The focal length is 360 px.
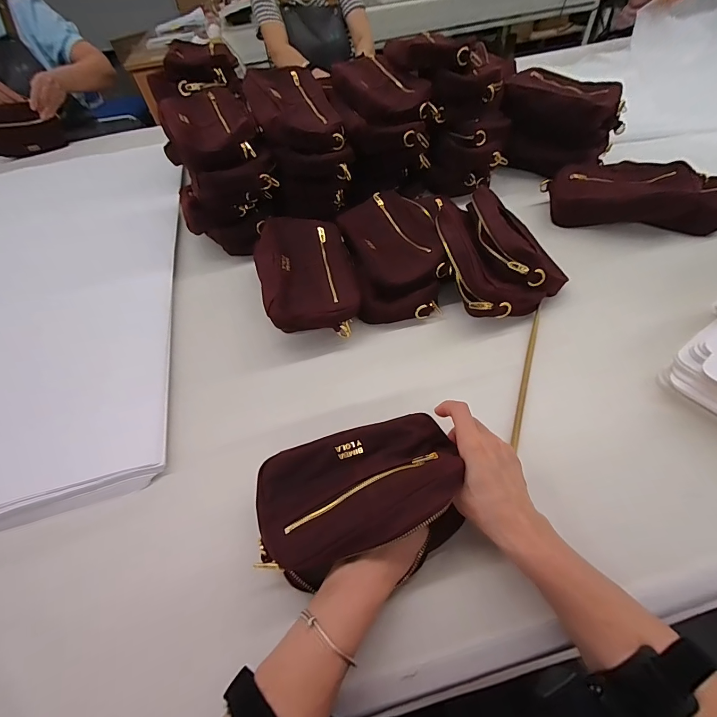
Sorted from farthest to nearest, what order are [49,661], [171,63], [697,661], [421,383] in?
[171,63] > [421,383] > [49,661] > [697,661]

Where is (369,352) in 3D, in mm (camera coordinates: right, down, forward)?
(16, -9, 529)

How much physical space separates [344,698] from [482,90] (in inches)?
32.14

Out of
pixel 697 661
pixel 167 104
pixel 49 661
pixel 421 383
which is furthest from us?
pixel 167 104

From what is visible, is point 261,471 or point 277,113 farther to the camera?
point 277,113

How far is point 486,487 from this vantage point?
12.30 inches

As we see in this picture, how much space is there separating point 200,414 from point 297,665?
310mm

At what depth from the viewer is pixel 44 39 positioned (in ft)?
3.66

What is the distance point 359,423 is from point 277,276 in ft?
0.78

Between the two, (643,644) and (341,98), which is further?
(341,98)

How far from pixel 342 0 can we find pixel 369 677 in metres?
1.57

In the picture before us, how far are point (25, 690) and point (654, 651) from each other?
1.621ft

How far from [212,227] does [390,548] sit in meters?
0.58

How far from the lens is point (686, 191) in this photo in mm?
541

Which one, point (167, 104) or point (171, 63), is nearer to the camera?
point (167, 104)

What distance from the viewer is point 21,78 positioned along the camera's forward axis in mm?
1137

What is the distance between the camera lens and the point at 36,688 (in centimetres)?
30.3

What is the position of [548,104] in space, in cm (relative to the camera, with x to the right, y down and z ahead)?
(33.3, -44.6, 63.1)

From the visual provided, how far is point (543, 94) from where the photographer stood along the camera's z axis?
0.63m

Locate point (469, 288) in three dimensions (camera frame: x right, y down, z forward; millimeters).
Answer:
(149, -95, 483)

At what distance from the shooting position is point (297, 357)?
0.53 metres

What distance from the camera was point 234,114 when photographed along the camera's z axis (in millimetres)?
606

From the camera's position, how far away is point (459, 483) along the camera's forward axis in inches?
12.66
